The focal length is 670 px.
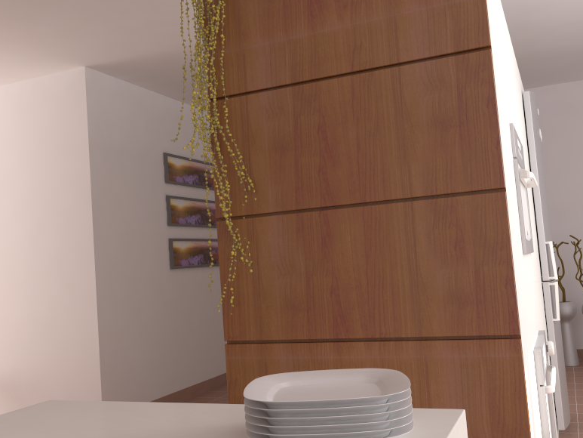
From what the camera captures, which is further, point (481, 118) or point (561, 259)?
point (561, 259)

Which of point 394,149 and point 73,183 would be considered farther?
point 73,183

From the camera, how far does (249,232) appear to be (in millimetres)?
2147

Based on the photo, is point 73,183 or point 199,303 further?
point 199,303

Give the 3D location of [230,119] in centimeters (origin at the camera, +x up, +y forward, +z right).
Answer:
(33, 219, -20)

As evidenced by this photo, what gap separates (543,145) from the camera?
6.28 m

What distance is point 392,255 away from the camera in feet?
6.47

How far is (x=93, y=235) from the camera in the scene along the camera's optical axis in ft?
14.7

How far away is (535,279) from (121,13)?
257cm

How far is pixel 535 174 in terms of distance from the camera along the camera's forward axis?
3730 mm

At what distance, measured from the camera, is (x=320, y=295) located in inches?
80.7

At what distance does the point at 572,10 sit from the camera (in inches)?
169

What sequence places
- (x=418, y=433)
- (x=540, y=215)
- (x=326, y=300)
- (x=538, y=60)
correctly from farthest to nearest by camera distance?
(x=538, y=60), (x=540, y=215), (x=326, y=300), (x=418, y=433)

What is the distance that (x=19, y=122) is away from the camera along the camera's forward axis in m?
4.76

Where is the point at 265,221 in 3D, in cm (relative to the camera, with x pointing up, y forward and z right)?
(-1, 213, -8)

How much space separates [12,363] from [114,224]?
48.7 inches

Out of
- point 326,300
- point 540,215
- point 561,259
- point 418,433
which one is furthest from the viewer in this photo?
point 561,259

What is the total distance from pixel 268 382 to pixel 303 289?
3.50 feet

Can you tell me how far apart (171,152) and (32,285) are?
5.17ft

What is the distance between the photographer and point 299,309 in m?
2.08

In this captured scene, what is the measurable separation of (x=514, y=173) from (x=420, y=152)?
569 millimetres

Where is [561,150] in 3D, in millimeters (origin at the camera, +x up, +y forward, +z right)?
(623, 6223, 2455)

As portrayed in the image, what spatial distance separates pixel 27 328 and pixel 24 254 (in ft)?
1.74
